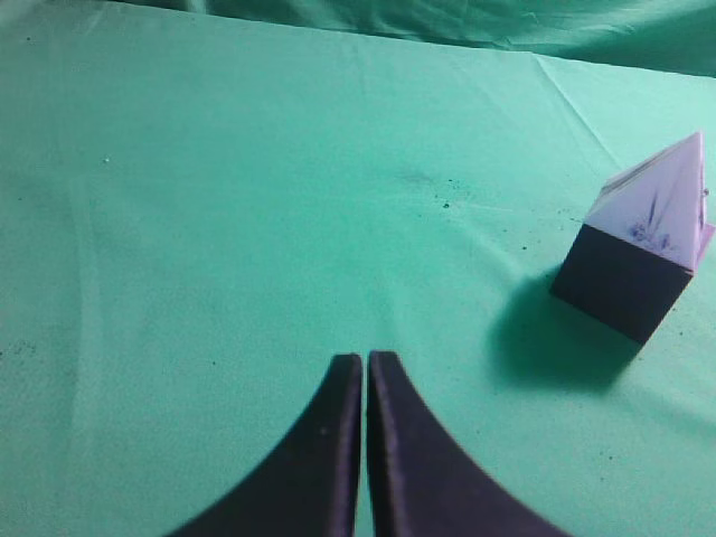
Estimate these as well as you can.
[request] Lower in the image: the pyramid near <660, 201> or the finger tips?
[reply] the finger tips
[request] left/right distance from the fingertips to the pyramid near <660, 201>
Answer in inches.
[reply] 6.5 inches to the right
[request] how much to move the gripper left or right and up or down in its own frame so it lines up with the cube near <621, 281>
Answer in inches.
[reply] 5.9 inches to the right, then 2.4 inches down
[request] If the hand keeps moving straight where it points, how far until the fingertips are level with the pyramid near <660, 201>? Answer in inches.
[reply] 7.9 inches
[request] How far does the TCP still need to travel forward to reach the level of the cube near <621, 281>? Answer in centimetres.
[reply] 19.4 centimetres
